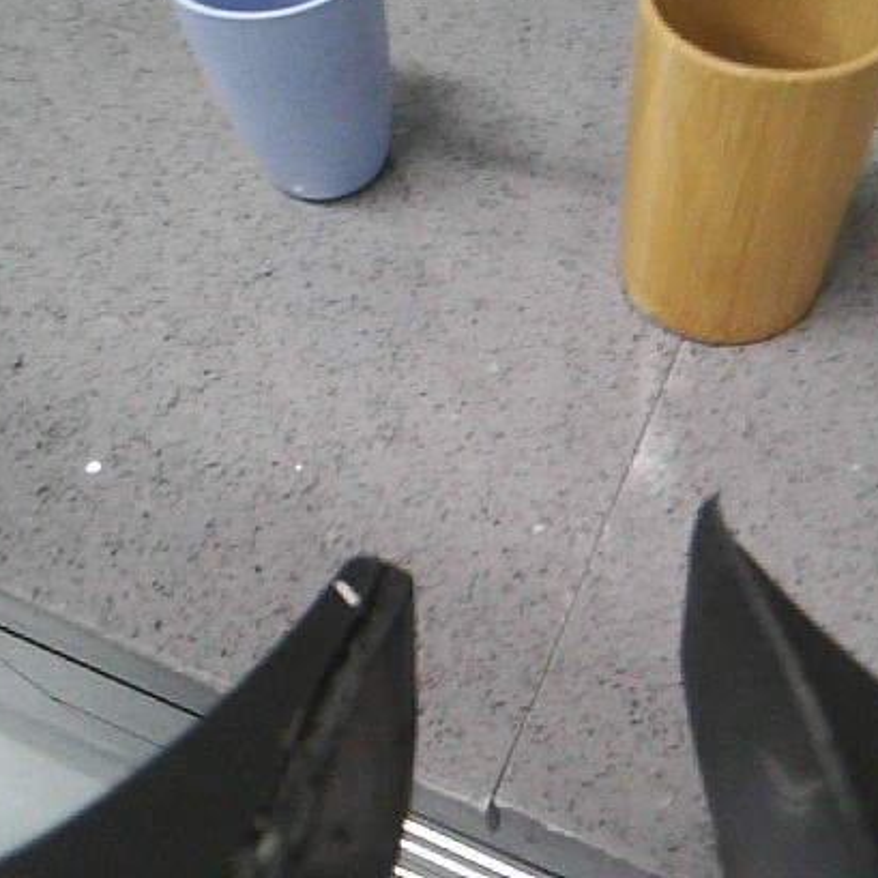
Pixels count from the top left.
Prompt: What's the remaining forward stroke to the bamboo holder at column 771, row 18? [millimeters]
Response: 280 millimetres

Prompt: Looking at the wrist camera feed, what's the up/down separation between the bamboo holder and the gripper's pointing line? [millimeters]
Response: up by 46 millimetres

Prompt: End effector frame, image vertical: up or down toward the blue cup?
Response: up

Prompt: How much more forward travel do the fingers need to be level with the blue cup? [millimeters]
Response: 285 millimetres

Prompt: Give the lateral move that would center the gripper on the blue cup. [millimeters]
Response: left by 88 millimetres

